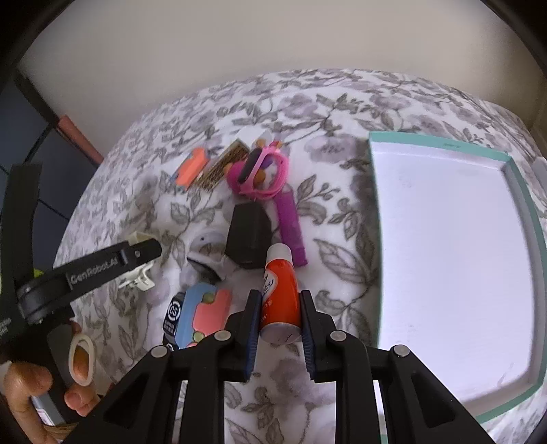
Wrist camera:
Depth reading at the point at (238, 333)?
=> Roughly 7.8 centimetres.
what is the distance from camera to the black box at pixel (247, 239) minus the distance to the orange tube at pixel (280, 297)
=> Roughly 6.5 centimetres.
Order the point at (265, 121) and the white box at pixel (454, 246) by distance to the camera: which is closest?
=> The white box at pixel (454, 246).
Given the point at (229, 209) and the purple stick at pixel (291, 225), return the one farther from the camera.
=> The point at (229, 209).
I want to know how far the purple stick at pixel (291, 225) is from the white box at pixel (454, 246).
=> Roughly 16.6 centimetres.
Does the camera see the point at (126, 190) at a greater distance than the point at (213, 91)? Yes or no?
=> No.
